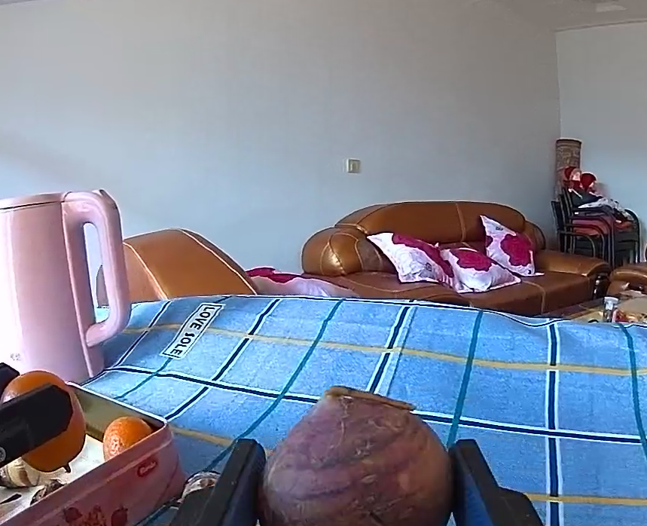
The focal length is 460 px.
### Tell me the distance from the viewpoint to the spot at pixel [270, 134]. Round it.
~263 centimeters.

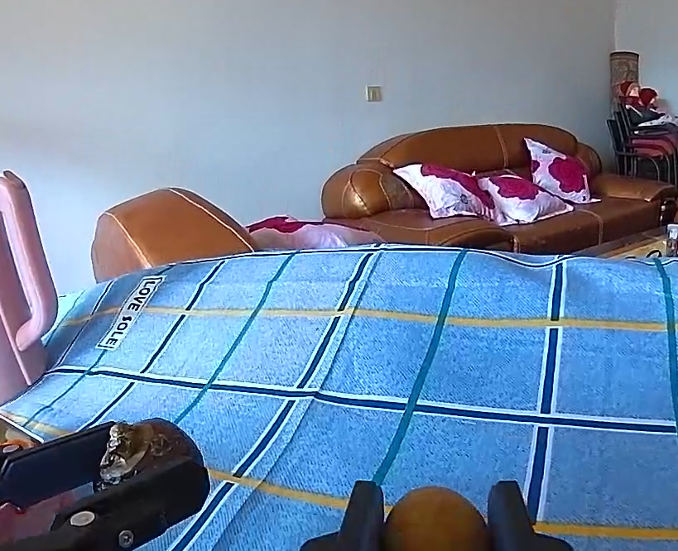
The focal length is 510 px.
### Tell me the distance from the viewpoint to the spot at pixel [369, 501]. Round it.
~10 centimeters.

